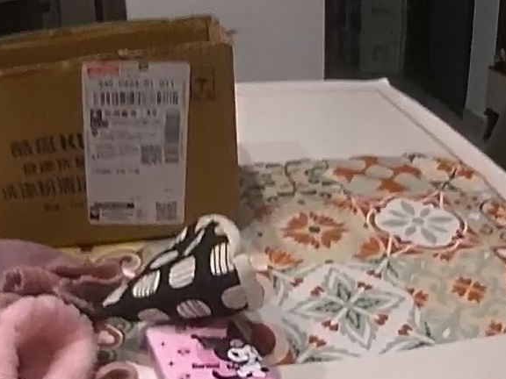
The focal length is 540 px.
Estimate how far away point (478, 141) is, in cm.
247.8
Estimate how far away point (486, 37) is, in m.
2.356
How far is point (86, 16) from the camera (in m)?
1.542
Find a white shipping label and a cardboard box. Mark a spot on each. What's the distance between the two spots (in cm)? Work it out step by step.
White shipping label: at (136, 105), depth ~ 35.8 cm
Cardboard box: at (9, 129), depth ~ 35.5 cm
Difference across the image ~ 9.3 cm
Depth difference = 35.8 - 35.5 = 0.3 cm
Straight-line distance = sqrt(difference across the image**2 + depth difference**2) = sqrt(9.3**2 + 0.3**2) = 9.3 cm
